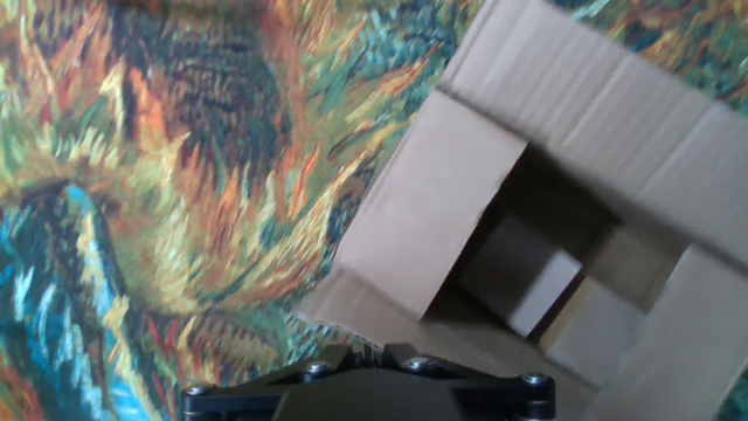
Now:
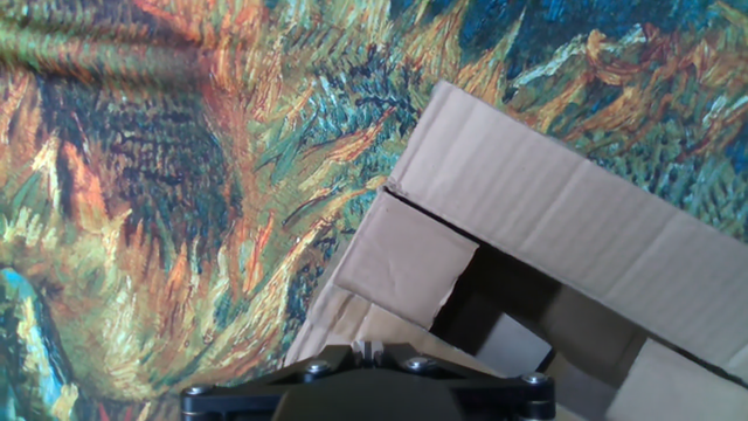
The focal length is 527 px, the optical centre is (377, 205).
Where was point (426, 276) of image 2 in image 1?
[472, 167]
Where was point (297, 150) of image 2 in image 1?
[346, 82]
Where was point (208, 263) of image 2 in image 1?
[257, 187]
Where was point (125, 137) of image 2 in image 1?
[187, 65]
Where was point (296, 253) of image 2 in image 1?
[339, 181]
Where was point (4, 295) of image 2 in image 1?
[67, 209]
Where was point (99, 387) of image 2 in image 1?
[149, 301]
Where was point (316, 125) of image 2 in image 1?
[365, 59]
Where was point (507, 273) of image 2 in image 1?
[542, 205]
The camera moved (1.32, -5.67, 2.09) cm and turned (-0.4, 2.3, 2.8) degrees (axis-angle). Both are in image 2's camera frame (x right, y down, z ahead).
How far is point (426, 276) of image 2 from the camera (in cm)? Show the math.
In image 1: (472, 167)
Lens distortion: small
Corrected for the turn = (472, 167) rotated by (0.4, -2.3, -2.8) degrees = (448, 159)
Disparity in y = 159 − 276 = -117 px
Pixels from centre = 159 − 205 = -46 px
Depth = (focal length × move down − pixels from centre × move ahead) ÷ disparity = (527 × (-5.67) − (-46) × 2.09) ÷ (-117) = (-2988.09 − (-96.14)) ÷ (-117) = -2891.95 ÷ (-117) = 24.7 cm
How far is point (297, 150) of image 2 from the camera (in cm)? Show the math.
In image 1: (346, 82)
Lens distortion: small
Corrected for the turn = (346, 82) rotated by (0.4, -2.3, -2.8) degrees = (319, 80)
Disparity in y = 80 − 150 = -70 px
Pixels from centre = 80 − 205 = -125 px
Depth = (focal length × move down − pixels from centre × move ahead) ÷ disparity = (527 × (-5.67) − (-125) × 2.09) ÷ (-70) = (-2988.09 − (-261.25)) ÷ (-70) = -2726.84 ÷ (-70) = 39.0 cm
